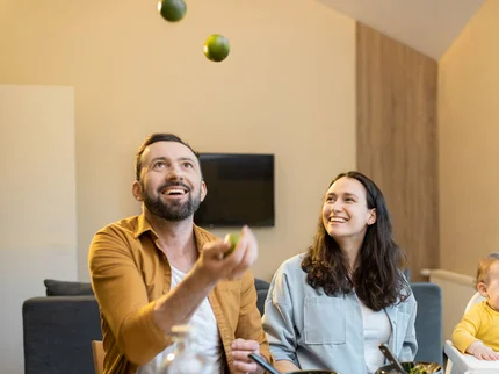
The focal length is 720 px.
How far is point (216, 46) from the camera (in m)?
1.90
